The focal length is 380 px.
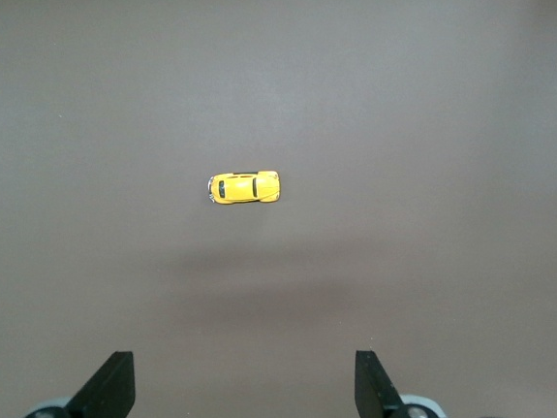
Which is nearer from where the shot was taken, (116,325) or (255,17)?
(255,17)

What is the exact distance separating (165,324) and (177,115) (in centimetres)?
34.1

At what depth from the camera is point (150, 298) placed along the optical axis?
0.61m

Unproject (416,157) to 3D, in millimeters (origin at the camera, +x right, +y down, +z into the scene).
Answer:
(216, -81, 597)

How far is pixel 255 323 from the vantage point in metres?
0.62

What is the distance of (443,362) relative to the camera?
63.9 cm

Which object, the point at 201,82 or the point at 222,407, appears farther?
the point at 222,407

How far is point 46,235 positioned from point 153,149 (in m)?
0.23

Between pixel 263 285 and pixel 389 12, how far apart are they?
18.36 inches

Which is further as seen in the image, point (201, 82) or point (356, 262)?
point (356, 262)

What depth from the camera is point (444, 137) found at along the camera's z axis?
594 mm

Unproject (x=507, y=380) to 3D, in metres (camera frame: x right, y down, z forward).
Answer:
(0.394, 0.296, 0.646)

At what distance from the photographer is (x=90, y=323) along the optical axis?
616 mm

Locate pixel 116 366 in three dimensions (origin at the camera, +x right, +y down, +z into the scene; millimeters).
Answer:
(-59, 58, 135)

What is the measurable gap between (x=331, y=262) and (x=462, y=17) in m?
0.42

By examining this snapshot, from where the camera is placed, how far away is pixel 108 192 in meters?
0.59

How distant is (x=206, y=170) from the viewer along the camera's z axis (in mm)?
592

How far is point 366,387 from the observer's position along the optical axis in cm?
13.5

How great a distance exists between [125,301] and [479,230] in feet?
1.94

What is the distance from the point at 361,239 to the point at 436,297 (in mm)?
162

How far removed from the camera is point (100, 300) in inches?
24.09
